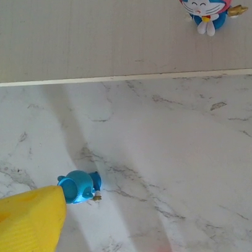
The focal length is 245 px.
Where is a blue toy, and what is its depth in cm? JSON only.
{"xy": [79, 186], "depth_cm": 20.8}
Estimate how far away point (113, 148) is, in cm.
24.7
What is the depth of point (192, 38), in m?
0.164
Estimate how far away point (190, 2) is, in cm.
13.0
